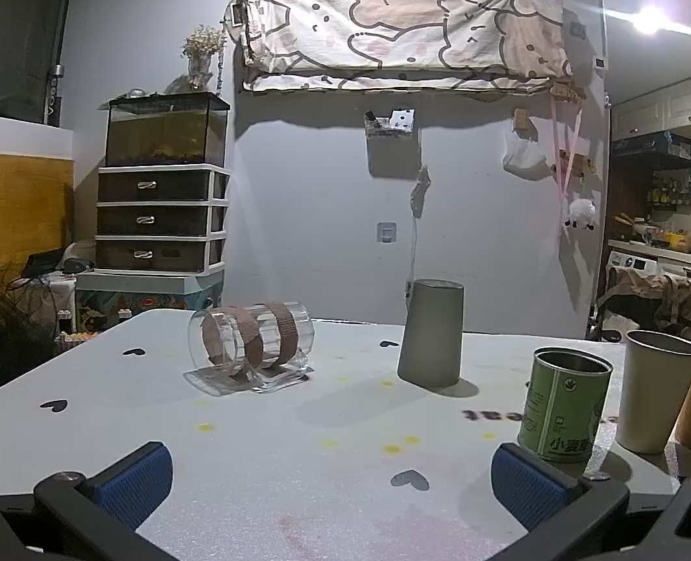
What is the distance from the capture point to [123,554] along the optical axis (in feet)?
0.21

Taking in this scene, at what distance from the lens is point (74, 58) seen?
4.554ft

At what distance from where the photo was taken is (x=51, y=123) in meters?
1.38

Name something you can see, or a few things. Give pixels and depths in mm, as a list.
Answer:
- green tin (564, 406): 370 mm
- white table (268, 445): 387 mm
- grey cup (431, 333): 557 mm

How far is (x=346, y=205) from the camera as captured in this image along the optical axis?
142.2cm

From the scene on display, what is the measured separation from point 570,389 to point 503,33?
50.49 inches

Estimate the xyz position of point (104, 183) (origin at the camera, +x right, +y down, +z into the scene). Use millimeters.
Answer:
(-660, -283, 1212)

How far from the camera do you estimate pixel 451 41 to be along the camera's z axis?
1295mm

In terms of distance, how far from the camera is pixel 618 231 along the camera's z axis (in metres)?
3.33

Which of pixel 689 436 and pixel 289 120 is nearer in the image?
pixel 689 436

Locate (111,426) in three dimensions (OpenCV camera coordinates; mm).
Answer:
(-211, 127, 386)

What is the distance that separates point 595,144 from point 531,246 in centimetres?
39.6

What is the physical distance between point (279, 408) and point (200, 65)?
3.865 feet

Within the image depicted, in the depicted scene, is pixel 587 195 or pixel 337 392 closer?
pixel 337 392

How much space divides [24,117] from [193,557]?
5.110 ft

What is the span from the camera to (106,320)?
1171mm

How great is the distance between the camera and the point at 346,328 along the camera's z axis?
2.615ft

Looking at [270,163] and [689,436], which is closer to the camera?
[689,436]
